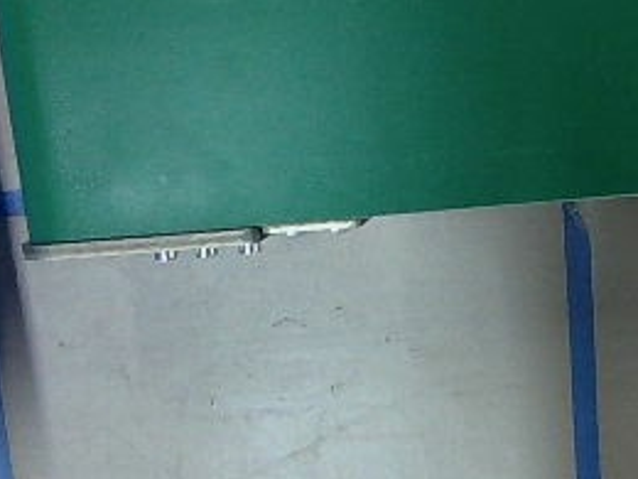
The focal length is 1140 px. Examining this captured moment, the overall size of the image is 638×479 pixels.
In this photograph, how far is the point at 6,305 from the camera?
479 mm

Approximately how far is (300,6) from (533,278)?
0.145m

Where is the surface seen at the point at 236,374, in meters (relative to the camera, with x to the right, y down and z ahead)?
(-0.032, 0.055, 0.469)

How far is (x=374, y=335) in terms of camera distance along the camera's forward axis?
45.8 cm

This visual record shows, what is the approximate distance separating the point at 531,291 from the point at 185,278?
0.451ft

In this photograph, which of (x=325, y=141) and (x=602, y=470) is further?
(x=602, y=470)

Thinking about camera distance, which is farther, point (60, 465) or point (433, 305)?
point (60, 465)

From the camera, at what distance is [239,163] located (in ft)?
1.265

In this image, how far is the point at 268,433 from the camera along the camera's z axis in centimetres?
47.1

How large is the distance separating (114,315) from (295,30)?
0.156 m

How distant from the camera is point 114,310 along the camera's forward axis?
0.473 meters

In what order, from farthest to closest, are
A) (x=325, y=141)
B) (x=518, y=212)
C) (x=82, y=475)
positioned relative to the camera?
(x=82, y=475), (x=518, y=212), (x=325, y=141)

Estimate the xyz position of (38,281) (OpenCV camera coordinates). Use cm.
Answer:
(-11.0, 1.7, 47.6)

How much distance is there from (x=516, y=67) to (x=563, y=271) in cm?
10.7

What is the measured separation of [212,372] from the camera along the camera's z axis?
0.471 m

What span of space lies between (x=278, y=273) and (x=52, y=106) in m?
0.112

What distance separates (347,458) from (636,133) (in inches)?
7.34

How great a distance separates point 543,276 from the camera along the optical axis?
0.443 m

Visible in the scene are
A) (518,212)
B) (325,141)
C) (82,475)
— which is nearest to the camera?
(325,141)

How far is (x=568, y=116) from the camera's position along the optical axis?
0.366 m

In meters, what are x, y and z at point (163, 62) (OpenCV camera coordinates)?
(-0.050, -0.057, 0.385)

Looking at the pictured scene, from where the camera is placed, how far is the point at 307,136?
38.1 cm

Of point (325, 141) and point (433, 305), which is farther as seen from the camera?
point (433, 305)
